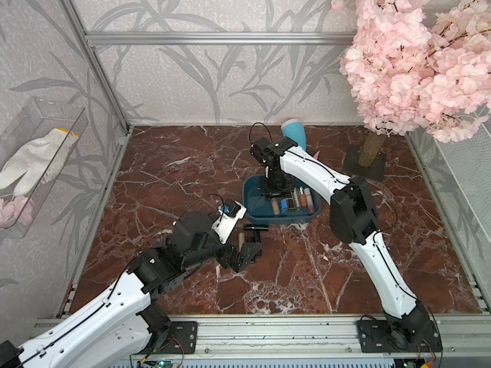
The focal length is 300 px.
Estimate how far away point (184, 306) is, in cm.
80.2
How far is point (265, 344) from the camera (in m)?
0.744
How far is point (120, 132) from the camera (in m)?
1.263
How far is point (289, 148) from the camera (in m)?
0.755
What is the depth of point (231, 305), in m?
0.801
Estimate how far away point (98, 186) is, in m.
1.083
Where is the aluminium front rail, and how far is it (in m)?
(292, 338), 0.762 m
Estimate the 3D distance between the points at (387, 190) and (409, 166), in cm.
15.7
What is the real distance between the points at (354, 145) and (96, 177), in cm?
97.5
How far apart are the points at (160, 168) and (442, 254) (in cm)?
96.3
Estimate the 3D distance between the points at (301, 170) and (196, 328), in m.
0.485
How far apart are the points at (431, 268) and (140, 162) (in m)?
1.018
